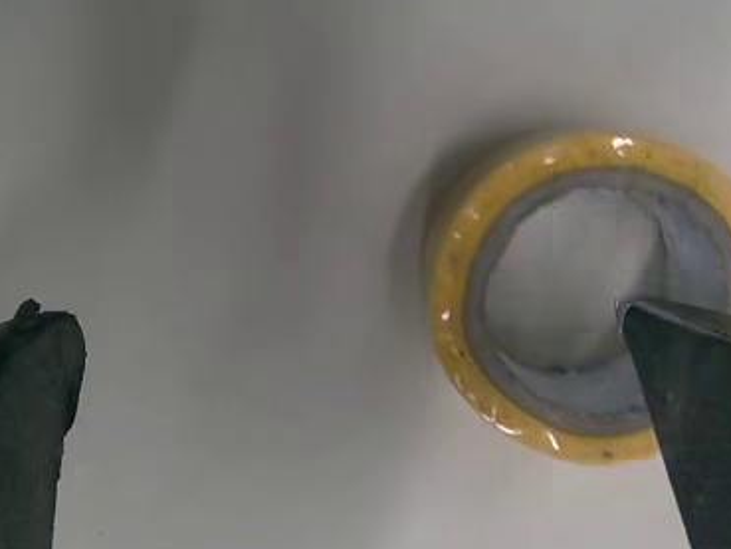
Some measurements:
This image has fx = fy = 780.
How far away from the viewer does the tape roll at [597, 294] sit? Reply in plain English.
The tape roll at [597, 294] sits about 11.1 cm away.
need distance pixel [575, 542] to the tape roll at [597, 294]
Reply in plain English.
Straight line: 3.5 cm.
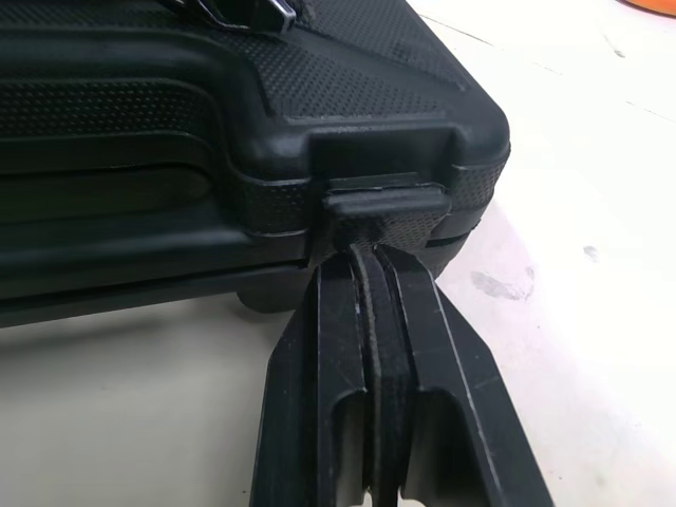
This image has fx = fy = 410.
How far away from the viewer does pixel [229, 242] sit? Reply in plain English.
Pixel [229, 242] sits about 8.9 cm away.
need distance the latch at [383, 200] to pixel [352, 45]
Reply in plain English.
Straight line: 4.2 cm.
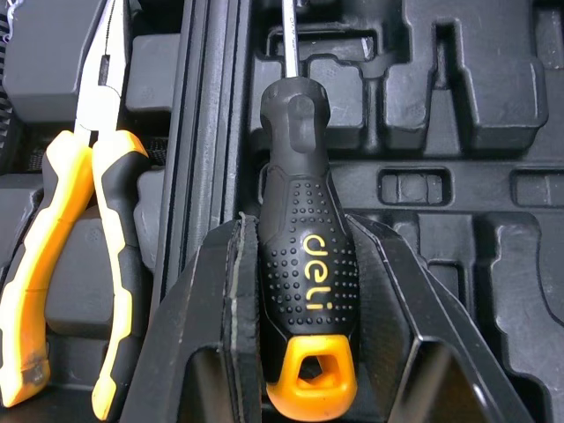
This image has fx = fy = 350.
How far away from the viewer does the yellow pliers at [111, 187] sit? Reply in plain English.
The yellow pliers at [111, 187] sits about 11.8 cm away.
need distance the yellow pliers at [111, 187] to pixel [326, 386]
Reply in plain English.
Straight line: 9.4 cm.
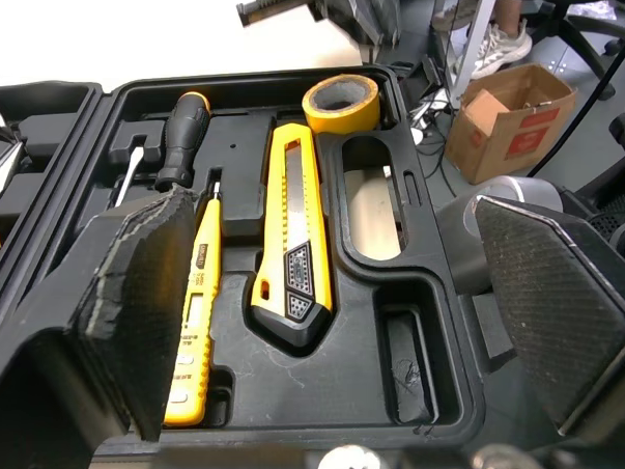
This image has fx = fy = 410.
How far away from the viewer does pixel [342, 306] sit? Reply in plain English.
Pixel [342, 306] sits about 17.1 cm away.
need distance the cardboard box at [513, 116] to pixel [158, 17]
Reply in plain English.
Straight line: 109.6 cm.
